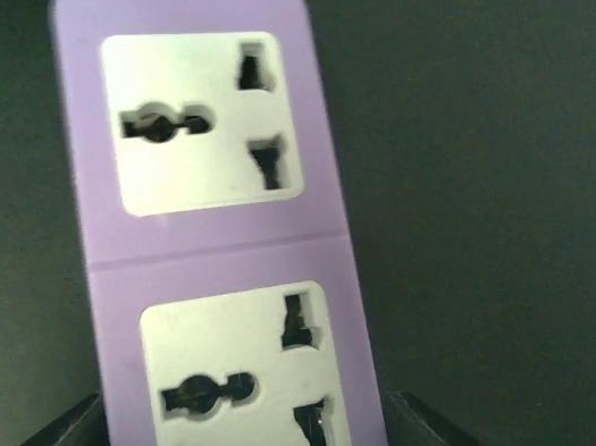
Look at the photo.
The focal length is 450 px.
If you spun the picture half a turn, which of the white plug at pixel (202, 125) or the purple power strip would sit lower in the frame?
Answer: the white plug
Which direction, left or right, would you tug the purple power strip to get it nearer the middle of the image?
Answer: right
